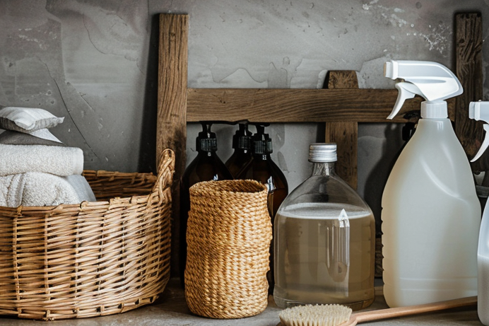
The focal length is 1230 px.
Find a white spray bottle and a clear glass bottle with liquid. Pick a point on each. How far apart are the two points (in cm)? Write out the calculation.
White spray bottle: pixel (429, 198), depth ≈ 147.1 cm
Clear glass bottle with liquid: pixel (324, 240), depth ≈ 147.4 cm
Difference in the image plane ≈ 13.5 cm
Depth difference = 147.4 - 147.1 = 0.3 cm
Straight-line distance = sqrt(difference in the image plane^2 + depth difference^2) = sqrt(13.5^2 + 0.3^2) = 13.5 cm
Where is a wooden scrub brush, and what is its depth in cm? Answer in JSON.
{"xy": [348, 319], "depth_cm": 140.6}
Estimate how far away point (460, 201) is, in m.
1.472
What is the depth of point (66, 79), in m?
1.672
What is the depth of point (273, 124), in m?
1.660
